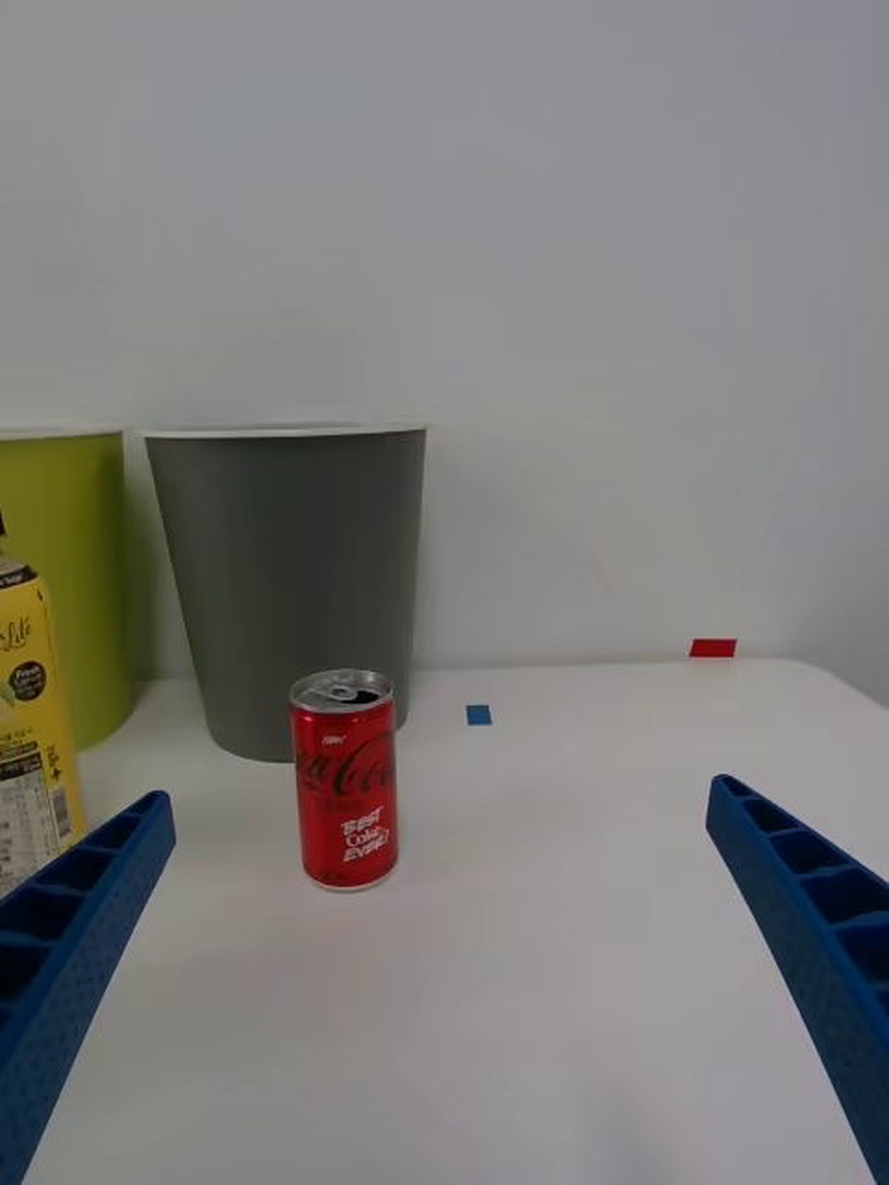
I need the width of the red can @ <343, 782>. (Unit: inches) Roughly 2.0 inches.
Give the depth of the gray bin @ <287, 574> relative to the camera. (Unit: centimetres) The depth is 47.0 centimetres.
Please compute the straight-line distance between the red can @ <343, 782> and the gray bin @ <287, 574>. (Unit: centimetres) Straight line: 16.2 centimetres.
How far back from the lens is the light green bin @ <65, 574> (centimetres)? Looks like 49.0 centimetres.
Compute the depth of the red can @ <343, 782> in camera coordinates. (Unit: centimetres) I'd say 35.9 centimetres.
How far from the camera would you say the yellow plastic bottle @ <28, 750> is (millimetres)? About 359 millimetres.
